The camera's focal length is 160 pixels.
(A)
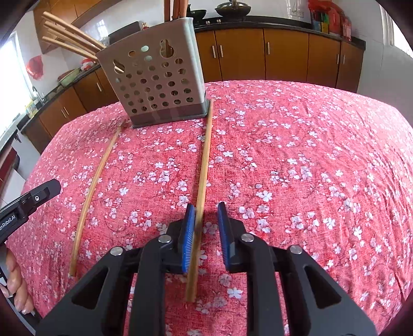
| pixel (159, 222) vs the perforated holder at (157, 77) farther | the perforated holder at (157, 77) |
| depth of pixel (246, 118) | 19.8 centimetres |
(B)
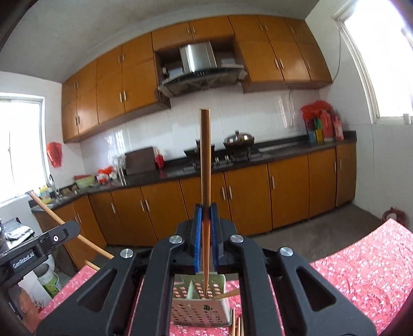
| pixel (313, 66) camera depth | 119.7 centimetres |
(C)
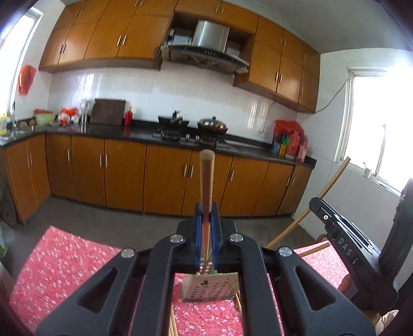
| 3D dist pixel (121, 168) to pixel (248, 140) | 148.1 centimetres |
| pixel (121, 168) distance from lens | 118.0 centimetres |
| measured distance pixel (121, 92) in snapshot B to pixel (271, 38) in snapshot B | 171.8 centimetres |
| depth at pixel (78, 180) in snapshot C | 111.4 centimetres |
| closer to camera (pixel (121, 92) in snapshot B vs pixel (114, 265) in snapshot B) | pixel (114, 265) in snapshot B |
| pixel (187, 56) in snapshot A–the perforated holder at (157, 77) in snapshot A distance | 4.7 centimetres |
